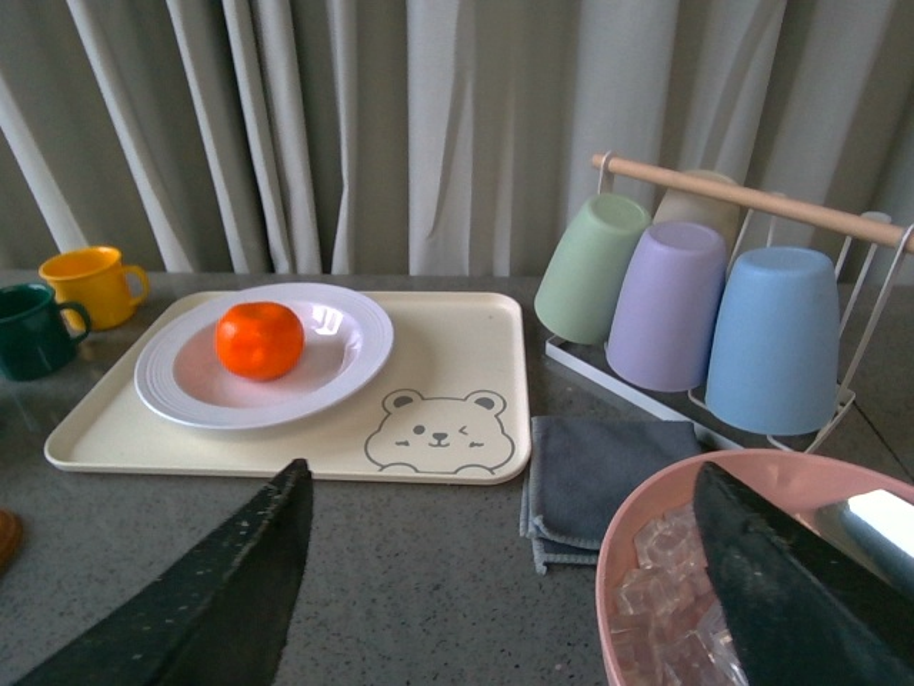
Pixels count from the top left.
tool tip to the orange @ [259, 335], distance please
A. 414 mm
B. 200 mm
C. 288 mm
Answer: A. 414 mm
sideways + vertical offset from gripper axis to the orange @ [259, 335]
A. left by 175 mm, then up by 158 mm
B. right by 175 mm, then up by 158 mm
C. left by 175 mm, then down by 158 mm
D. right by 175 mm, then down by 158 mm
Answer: C. left by 175 mm, then down by 158 mm
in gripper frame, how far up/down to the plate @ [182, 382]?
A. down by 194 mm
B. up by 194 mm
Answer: A. down by 194 mm
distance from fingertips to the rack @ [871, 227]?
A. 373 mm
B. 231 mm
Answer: A. 373 mm
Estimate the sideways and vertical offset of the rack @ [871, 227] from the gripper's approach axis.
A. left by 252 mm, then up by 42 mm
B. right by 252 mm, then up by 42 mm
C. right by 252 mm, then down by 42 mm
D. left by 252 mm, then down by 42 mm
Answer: C. right by 252 mm, then down by 42 mm
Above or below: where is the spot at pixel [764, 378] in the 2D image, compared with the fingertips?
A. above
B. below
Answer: A. above
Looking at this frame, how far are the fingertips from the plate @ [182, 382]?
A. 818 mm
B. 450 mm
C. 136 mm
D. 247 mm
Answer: B. 450 mm
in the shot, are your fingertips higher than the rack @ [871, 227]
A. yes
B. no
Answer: B. no
